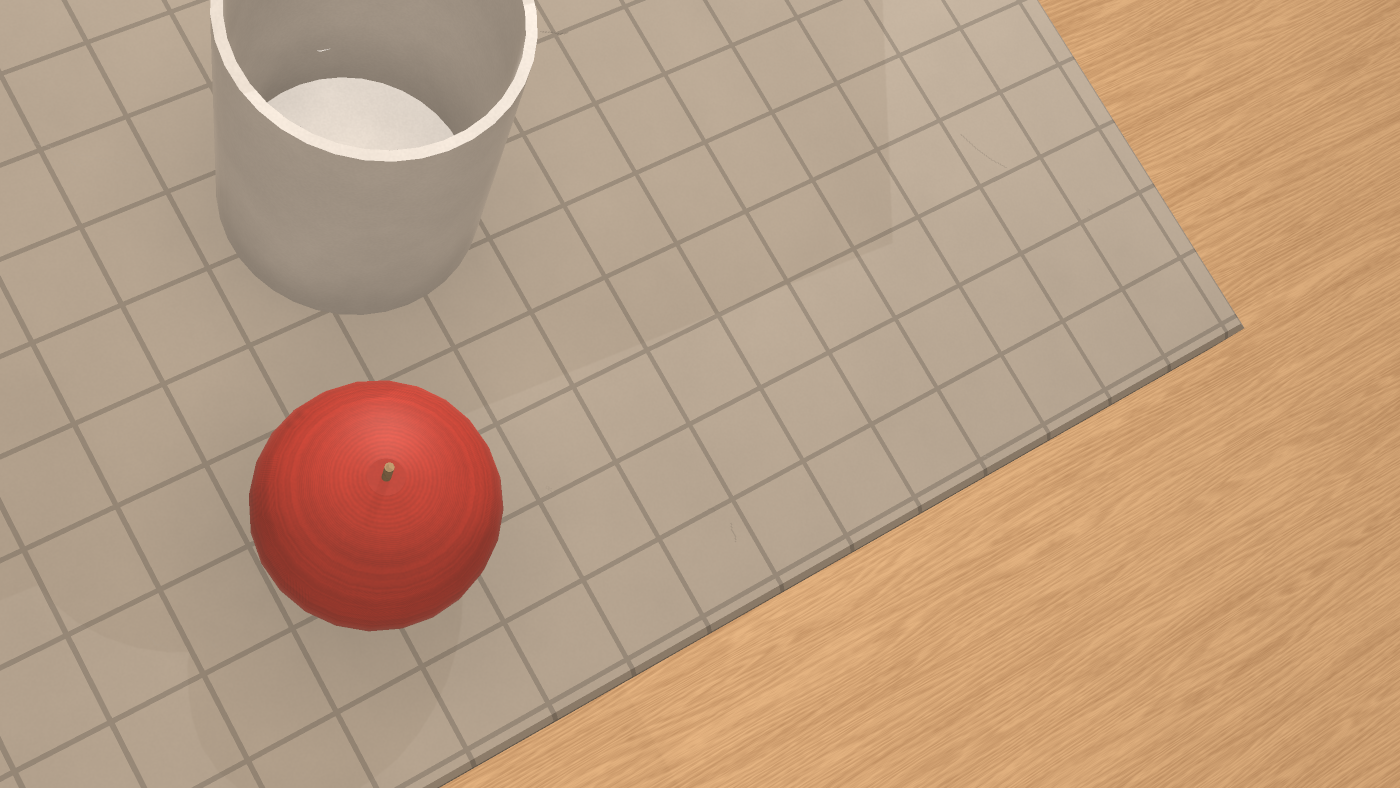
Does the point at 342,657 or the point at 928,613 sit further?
the point at 928,613

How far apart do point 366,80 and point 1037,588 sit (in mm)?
825

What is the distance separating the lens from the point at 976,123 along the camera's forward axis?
59.8cm

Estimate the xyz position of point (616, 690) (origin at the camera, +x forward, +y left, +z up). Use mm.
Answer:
(1150, 56, -199)

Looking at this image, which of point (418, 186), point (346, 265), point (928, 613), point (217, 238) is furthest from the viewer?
point (928, 613)

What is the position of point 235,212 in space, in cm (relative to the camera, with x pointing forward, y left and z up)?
(49.0, 13.2, 5.2)

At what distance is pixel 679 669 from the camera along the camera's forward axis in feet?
3.822

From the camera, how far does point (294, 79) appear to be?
529 millimetres

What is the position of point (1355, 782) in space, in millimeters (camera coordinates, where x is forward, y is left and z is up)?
(1267, -484, -287)

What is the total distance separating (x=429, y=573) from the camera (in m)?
0.451

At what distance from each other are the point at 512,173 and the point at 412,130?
34 mm

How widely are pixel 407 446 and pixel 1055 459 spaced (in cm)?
90.1

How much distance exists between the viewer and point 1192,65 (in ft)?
4.662

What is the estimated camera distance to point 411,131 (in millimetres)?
540

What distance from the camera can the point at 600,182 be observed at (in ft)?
1.822

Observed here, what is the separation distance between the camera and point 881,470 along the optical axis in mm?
551

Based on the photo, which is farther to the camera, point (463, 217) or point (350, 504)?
point (463, 217)

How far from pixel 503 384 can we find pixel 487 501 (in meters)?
0.072

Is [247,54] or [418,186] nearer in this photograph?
[418,186]

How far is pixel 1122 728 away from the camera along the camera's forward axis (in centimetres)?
123.3

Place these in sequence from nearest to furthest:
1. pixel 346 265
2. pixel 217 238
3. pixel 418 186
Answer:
pixel 418 186
pixel 346 265
pixel 217 238

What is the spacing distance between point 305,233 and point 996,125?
0.254 m

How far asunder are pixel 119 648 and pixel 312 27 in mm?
186
